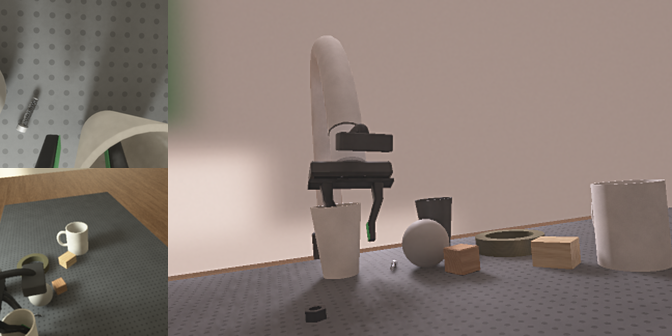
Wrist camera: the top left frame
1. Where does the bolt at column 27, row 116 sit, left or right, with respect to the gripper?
left
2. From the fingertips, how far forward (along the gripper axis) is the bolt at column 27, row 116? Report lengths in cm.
3.5
